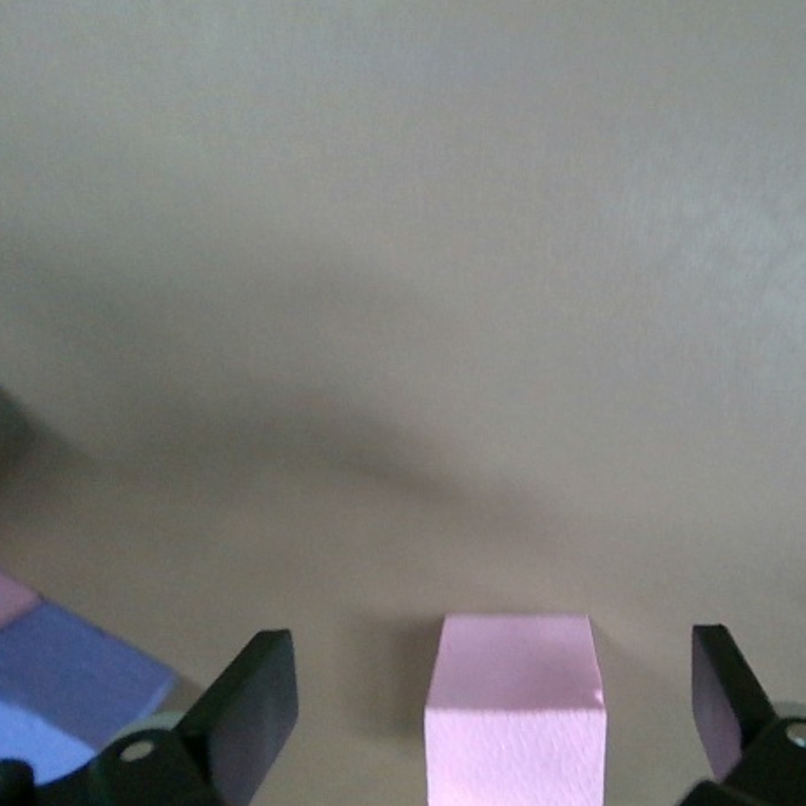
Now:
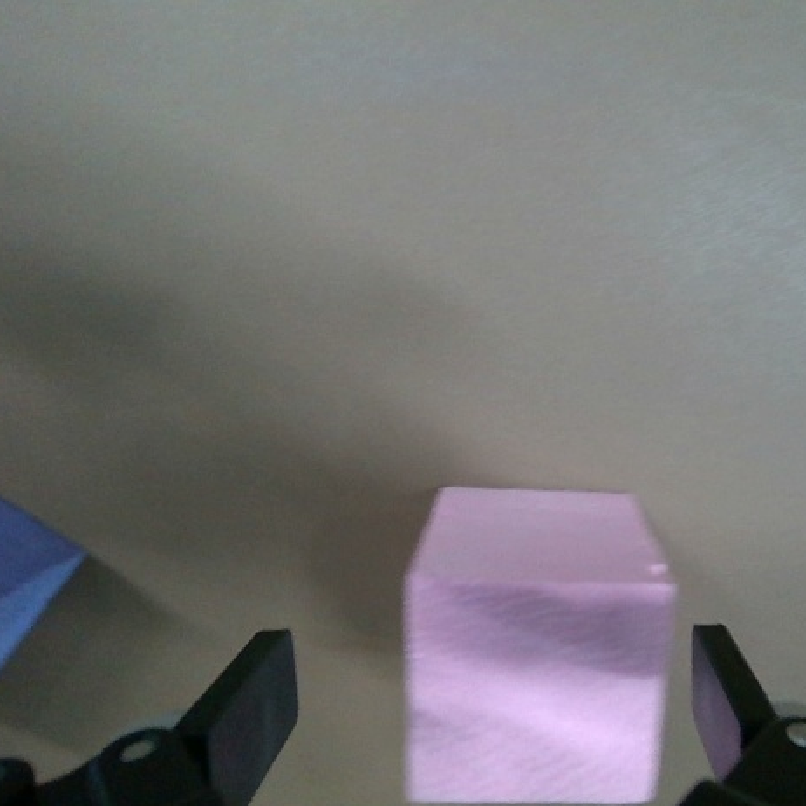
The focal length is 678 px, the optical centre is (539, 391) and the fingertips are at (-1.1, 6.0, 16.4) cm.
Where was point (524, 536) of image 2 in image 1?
[507, 667]
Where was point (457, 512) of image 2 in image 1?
[459, 642]
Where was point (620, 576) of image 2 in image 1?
[576, 704]
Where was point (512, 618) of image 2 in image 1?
[500, 746]
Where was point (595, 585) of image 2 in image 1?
[558, 713]
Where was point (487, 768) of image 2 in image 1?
out of view
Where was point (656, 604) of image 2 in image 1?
[599, 727]
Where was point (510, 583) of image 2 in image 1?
[498, 716]
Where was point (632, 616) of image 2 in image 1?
[583, 737]
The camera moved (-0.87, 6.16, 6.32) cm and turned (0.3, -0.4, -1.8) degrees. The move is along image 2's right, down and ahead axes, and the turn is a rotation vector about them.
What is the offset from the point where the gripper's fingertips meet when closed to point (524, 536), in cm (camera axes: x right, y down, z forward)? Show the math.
In image 1: (507, 667)
Lens distortion: small
Without the rotation = (507, 667) rotated by (-0.3, 0.4, 1.8) degrees = (503, 670)
Shift in y = 670 - 536 = 134 px
Pixels from centre = 670 - 391 = 279 px
Depth = (focal length * move down - pixels from centre * move ahead) / shift = (678 * 6.16 - 279 * 6.32) / 134 = (4176.48 - 1763.28) / 134 = 2413.2 / 134 = 18.0 cm
Right of the camera = (x - centre x) * depth / focal length = (524 - 539) * 18.0 / 678 = -0.4 cm
Down from the camera = (y - centre y) * depth / focal length = (536 - 391) * 18.0 / 678 = 3.8 cm
From the fingertips = (right, down, depth) - fingertips = (-0.4, 3.8, 18.0) - (-1.1, 6.0, 16.4) = (0.7, -2.2, 1.6) cm
Is that point where the fingertips would close? no
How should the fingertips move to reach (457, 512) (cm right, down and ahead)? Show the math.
In image 1: (459, 642)
Lens distortion: small
Without the rotation = (459, 642) rotated by (-0.3, 0.4, 1.8) degrees = (456, 643)
Shift in y = 643 - 512 = 131 px
Pixels from centre = 643 - 391 = 252 px
Depth = (focal length * move down - pixels from centre * move ahead) / shift = (678 * 6.16 - 252 * 6.32) / 131 = (4176.48 - 1592.64) / 131 = 2583.84 / 131 = 19.7 cm
Right of the camera = (x - centre x) * depth / focal length = (457 - 539) * 19.7 / 678 = -2.4 cm
Down from the camera = (y - centre y) * depth / focal length = (512 - 391) * 19.7 / 678 = 3.5 cm
From the fingertips = (right, down, depth) - fingertips = (-2.4, 3.5, 19.7) - (-1.1, 6.0, 16.4) = (-1.3, -2.5, 3.3) cm
Is that point where the fingertips would close? no
